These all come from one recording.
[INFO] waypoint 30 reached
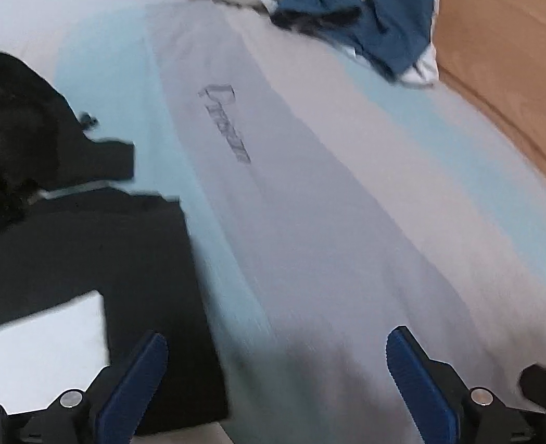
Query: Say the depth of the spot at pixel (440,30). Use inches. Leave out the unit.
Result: 20.8
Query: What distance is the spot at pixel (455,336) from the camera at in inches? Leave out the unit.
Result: 8.2
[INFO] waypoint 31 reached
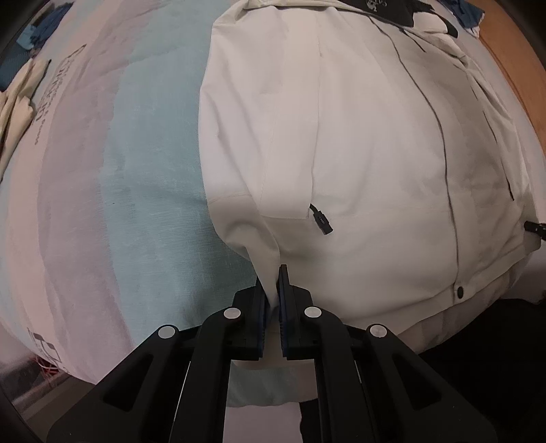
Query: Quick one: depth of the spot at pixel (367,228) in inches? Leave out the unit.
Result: 6.3
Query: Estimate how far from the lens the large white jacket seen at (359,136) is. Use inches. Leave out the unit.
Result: 6.8
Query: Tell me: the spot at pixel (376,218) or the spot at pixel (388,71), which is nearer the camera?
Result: spot at pixel (376,218)
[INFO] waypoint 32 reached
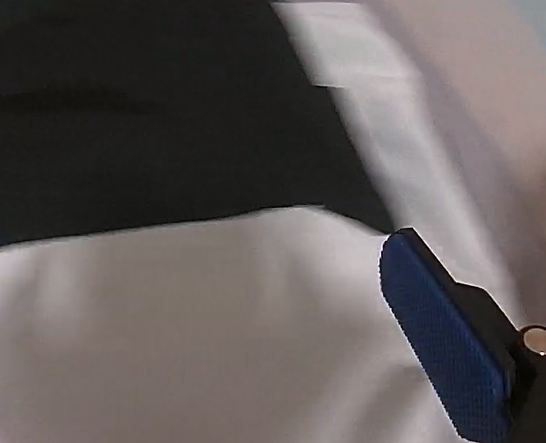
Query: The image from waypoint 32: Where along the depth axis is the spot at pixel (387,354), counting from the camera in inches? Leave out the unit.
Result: 9.4
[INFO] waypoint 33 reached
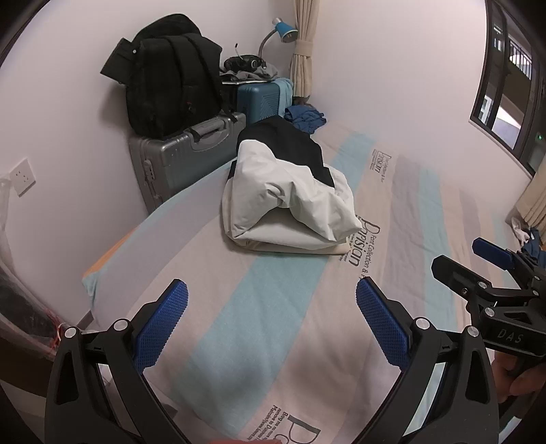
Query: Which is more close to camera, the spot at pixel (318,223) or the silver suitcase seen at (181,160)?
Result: spot at pixel (318,223)
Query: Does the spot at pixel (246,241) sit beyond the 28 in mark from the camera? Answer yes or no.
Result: No
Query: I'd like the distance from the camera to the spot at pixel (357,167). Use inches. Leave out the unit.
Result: 31.5
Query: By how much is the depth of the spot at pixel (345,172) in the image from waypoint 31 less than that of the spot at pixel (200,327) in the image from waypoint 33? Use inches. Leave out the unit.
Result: 5.5
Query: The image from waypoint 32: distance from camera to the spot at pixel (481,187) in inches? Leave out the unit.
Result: 14.0
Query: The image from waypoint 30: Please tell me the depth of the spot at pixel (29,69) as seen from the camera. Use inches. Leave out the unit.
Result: 10.2
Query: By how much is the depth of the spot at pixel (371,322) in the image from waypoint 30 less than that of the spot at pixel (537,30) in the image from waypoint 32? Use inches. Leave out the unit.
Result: 9.1
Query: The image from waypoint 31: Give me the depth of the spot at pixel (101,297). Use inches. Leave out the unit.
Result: 6.4
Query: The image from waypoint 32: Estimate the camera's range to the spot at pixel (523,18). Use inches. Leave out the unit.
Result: 17.3
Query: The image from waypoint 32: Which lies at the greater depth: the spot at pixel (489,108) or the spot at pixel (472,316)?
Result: spot at pixel (489,108)
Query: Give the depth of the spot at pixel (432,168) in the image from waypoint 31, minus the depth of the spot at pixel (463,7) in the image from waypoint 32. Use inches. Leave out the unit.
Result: -9.6
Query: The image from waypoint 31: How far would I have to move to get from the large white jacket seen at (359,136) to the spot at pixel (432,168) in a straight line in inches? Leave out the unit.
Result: 4.0
